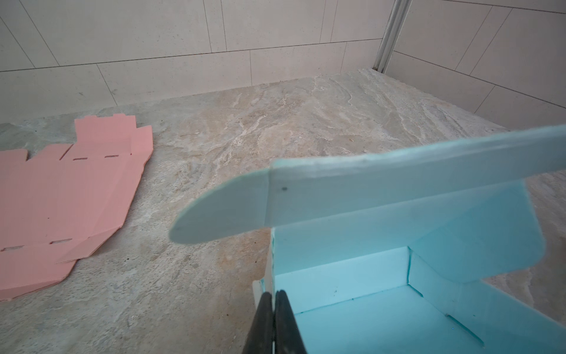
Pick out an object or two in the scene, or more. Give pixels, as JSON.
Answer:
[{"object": "lid", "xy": [398, 171]}]

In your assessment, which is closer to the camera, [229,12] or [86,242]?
[86,242]

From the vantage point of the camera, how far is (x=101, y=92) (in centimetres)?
43.8

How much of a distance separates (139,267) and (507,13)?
2.608 ft

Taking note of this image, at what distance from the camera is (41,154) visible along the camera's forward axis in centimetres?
31.9

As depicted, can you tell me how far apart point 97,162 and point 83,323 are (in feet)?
0.747

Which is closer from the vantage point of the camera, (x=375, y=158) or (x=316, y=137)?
(x=375, y=158)

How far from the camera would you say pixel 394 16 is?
0.599 meters

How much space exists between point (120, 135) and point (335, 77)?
1.840 ft

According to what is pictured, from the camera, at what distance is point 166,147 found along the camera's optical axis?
0.339 m

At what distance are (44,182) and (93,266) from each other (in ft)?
0.582

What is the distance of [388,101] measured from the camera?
1.609 feet

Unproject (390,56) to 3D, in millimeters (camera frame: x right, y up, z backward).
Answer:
(393, 412, -662)

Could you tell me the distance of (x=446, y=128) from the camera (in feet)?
1.342

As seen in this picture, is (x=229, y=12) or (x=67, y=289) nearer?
(x=67, y=289)

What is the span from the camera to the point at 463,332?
0.537 feet

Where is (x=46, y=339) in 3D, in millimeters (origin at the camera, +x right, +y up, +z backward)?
(-187, -116, -161)

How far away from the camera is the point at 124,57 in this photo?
42.0 cm
